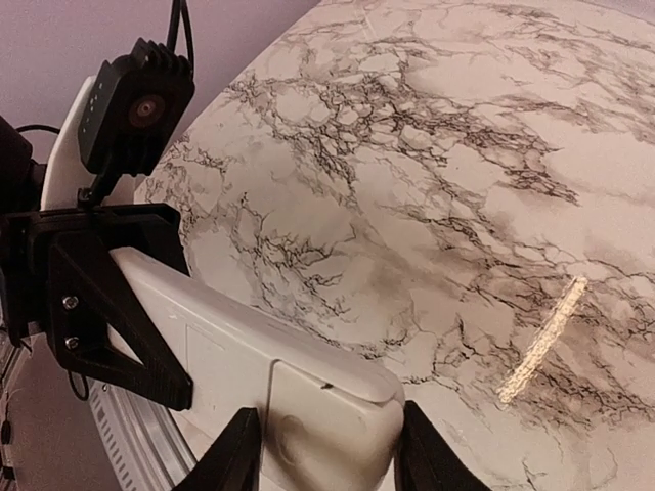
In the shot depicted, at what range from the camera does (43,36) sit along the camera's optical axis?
0.363m

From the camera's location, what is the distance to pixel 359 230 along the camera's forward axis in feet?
1.011

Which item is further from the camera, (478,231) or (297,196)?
(297,196)

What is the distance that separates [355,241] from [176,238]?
0.576 ft

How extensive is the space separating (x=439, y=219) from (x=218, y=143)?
0.339 m

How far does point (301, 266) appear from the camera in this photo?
1.048 ft

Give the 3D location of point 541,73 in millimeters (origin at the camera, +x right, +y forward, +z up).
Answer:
(232, 289, 177)

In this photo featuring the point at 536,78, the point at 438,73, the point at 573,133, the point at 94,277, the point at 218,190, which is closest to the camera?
the point at 94,277

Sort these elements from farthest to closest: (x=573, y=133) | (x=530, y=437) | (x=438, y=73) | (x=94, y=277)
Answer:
(x=438, y=73) → (x=573, y=133) → (x=530, y=437) → (x=94, y=277)

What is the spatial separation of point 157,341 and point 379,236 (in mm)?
219

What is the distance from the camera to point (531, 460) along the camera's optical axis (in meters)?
0.169

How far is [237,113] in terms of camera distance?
495 mm

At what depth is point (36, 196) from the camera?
15.9 cm

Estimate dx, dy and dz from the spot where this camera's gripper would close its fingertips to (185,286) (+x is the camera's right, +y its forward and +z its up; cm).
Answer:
(-4.7, 1.7, 3.7)

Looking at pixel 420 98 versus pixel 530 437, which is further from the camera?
pixel 420 98

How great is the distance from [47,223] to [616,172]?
1.230 ft

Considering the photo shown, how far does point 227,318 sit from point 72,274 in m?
0.069

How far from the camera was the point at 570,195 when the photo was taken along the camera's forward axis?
23.1cm

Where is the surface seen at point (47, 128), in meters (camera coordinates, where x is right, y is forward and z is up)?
(-0.443, 0.435, 0.187)

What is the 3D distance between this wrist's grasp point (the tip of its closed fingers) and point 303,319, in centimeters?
20.1

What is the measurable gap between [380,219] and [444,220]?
0.186ft

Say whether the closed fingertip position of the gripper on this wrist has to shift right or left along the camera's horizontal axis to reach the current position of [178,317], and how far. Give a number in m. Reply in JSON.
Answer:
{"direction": "left", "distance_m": 0.047}

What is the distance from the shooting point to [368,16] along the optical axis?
0.469 m

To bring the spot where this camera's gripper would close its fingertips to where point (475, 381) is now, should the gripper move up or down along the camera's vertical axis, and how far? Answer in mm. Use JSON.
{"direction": "down", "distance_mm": 43}

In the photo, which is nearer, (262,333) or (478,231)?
(262,333)

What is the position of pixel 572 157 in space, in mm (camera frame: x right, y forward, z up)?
(216, 242, 73)

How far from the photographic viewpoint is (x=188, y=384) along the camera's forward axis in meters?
0.107
